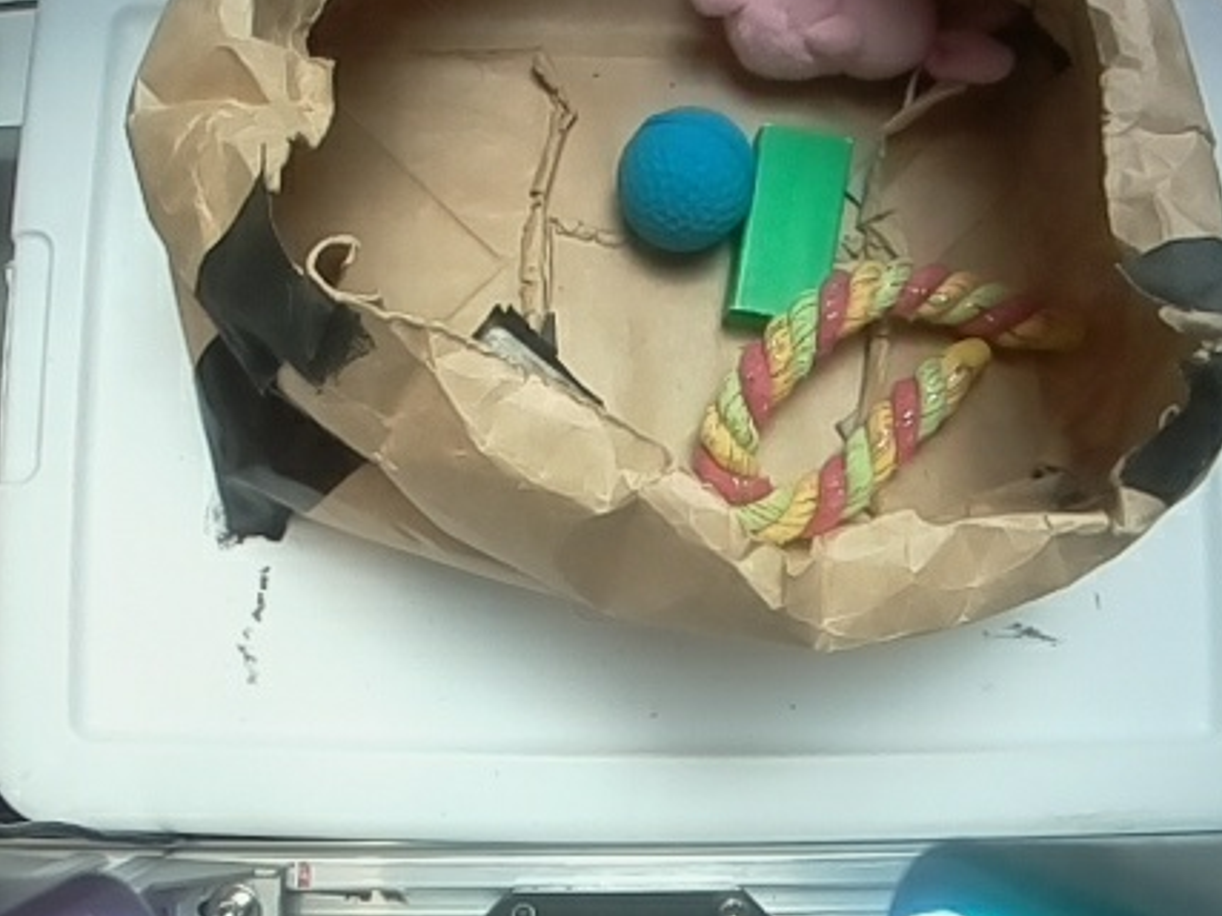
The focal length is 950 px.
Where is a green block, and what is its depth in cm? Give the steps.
Position in the image: (785, 247)
Edges: (744, 221), (839, 239)
Size in pixels = sqrt((839 - 744)^2 + (239 - 221)^2) = 97 px
True size: about 3.0 cm
Distance = focal length * true size / size in pixels = 950 * 3.0 / 97 = 29.4 cm
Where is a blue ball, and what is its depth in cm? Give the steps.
Position in the image: (691, 167)
Edges: (686, 110), (686, 253)
Size in pixels = 253 - 110 = 143 px
True size: about 4.2 cm
Distance = focal length * true size / size in pixels = 950 * 4.2 / 143 = 27.9 cm
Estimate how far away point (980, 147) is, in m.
0.297
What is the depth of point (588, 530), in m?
0.183
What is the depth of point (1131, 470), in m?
0.174
